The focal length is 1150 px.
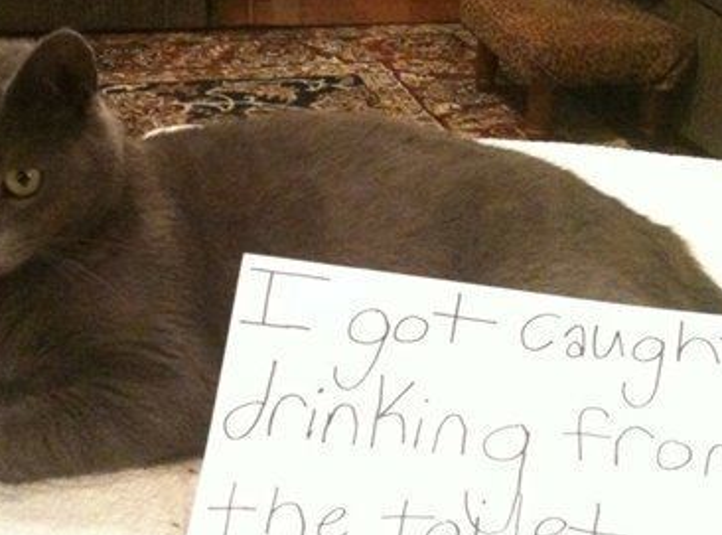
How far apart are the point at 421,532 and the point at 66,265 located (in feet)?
1.08

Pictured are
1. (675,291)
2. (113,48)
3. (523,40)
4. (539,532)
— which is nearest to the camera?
(539,532)

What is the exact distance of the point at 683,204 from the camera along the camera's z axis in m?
1.02

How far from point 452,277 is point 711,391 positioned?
20cm

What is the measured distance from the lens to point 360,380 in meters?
0.70

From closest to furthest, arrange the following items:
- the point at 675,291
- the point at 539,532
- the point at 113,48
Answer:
the point at 539,532
the point at 675,291
the point at 113,48

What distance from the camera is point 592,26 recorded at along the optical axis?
7.14 feet

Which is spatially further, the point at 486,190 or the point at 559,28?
the point at 559,28

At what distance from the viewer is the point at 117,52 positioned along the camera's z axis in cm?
259

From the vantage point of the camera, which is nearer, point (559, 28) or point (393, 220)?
point (393, 220)

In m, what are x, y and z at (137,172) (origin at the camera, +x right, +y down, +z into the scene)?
(-0.17, -0.07, 0.86)

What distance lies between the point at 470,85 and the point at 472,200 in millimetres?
1721

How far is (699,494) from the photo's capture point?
0.66 m

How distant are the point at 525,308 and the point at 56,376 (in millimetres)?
329

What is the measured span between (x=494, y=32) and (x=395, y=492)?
1751 millimetres

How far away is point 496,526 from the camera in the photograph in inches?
25.6

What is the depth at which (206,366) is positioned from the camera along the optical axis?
0.80 m

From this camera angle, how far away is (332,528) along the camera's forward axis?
65 centimetres

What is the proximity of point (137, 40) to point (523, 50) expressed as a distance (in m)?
0.98

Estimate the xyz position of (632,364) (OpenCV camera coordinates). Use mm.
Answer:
(166, 59, 706)

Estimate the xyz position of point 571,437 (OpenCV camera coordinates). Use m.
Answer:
(0.12, 0.10, 0.68)

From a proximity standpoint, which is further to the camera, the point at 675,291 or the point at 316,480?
the point at 675,291

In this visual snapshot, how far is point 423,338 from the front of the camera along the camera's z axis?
2.33ft
